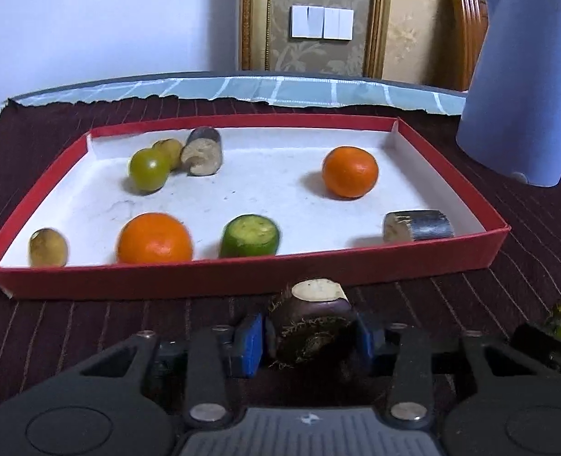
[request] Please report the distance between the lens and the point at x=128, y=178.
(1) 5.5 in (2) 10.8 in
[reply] 2
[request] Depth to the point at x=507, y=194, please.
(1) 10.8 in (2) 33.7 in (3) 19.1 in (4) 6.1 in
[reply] 1
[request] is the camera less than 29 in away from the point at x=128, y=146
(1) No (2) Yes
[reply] 2
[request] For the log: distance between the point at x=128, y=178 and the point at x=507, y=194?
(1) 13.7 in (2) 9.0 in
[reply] 1
